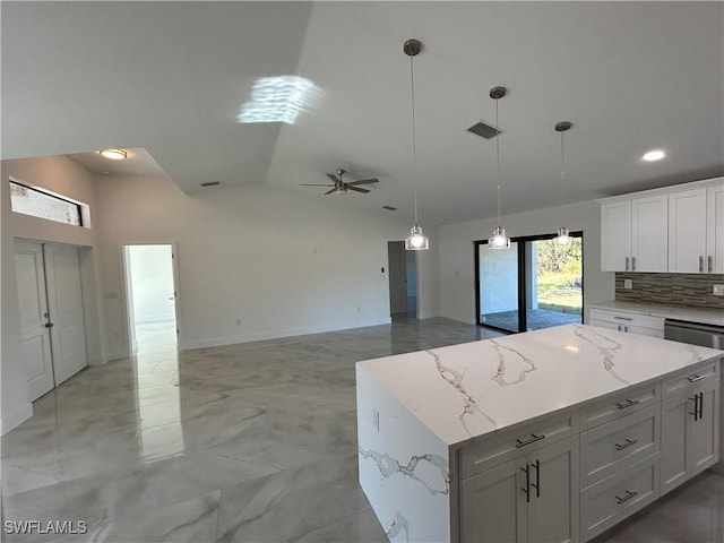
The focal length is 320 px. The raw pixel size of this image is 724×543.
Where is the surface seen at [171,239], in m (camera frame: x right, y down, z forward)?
(-3.43, -0.58, 5.74)

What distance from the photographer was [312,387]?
3.98 meters

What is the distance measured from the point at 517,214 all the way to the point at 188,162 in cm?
543

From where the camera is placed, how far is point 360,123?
131 inches

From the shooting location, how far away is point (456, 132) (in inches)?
128

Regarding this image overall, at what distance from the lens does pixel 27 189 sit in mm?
3756

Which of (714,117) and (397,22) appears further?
(714,117)

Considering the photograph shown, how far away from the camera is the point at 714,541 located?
1739 millimetres

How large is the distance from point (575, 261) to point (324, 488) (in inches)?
195

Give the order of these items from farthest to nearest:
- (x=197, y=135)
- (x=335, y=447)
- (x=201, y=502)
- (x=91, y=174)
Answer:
(x=91, y=174), (x=197, y=135), (x=335, y=447), (x=201, y=502)

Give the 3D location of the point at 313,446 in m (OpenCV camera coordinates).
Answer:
(-0.41, 1.50, 2.73)

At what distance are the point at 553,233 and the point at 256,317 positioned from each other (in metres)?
5.65

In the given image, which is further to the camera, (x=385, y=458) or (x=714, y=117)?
(x=714, y=117)

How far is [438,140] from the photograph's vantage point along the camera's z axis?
3471mm

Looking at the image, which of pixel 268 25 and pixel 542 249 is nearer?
pixel 268 25

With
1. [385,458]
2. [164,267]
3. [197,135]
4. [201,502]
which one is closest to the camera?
[385,458]

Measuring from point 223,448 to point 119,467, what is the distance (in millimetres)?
755

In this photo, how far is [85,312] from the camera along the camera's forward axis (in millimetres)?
5051

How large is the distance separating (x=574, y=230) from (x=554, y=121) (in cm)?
280

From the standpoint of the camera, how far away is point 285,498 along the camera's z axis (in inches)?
84.6

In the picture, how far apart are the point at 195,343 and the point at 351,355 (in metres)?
3.01

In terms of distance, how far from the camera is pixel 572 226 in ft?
16.4

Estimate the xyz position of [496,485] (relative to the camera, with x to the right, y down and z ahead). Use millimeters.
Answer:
(575, 919, 1367)
